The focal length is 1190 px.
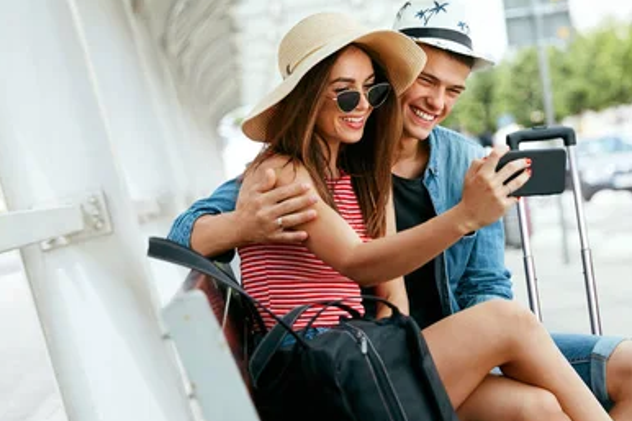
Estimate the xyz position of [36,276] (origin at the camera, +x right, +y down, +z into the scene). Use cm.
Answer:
(-99, 23, 418)

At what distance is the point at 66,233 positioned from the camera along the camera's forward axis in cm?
394

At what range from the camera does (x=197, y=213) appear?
125 inches

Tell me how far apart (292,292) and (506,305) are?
0.57 m

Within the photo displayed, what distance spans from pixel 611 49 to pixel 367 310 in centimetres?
5762

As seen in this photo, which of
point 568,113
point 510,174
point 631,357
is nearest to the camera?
point 510,174

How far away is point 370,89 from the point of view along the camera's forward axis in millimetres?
3180

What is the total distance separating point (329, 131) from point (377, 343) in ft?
2.62

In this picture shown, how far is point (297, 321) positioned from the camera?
2933 mm

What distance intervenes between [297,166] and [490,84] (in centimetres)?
7069

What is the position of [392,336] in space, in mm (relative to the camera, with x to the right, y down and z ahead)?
(163, 270, 2575)

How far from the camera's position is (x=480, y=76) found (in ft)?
232

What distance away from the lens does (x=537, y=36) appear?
12.4 meters

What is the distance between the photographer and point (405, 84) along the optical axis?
333cm

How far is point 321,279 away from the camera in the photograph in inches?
122

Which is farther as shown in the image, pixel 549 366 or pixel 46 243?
pixel 46 243

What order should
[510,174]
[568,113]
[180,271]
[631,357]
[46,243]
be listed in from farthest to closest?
[568,113] > [180,271] > [46,243] > [631,357] > [510,174]

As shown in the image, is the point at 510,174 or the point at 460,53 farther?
the point at 460,53

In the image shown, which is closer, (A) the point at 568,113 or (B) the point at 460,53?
(B) the point at 460,53

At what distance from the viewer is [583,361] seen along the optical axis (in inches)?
132

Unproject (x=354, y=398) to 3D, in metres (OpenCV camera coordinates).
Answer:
(0.08, 0.39, 2.47)

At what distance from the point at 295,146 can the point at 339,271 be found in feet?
1.29

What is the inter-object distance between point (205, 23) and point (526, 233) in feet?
59.2
